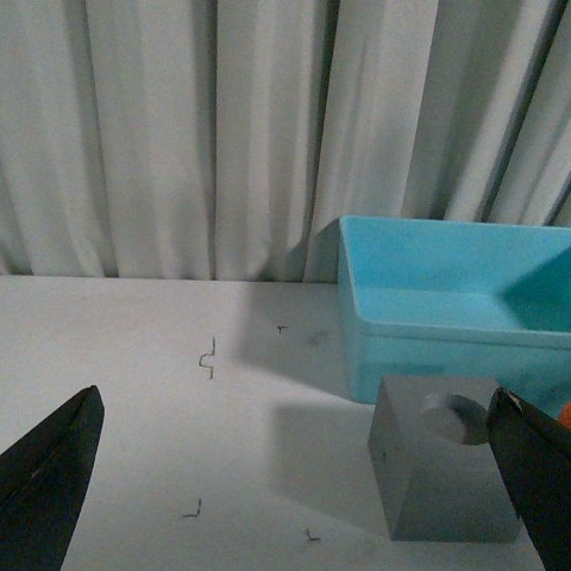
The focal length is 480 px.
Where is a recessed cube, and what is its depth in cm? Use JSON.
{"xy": [437, 472], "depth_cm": 30.2}
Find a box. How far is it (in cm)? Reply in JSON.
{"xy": [508, 303], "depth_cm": 61.6}
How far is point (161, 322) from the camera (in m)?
0.57
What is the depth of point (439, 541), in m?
0.34
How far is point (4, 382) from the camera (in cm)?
48.3
